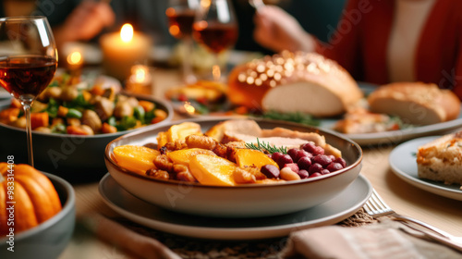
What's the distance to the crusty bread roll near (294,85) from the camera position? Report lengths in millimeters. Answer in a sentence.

From the lens, the crusty bread roll near (294,85) is about 1142 mm away.

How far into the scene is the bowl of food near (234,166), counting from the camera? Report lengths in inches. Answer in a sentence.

The camera is separated from the bowl of food near (234,166) by 24.9 in.

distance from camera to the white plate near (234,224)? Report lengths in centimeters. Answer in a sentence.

The z-distance from the camera to the white plate near (234,224) is 61.6 cm.

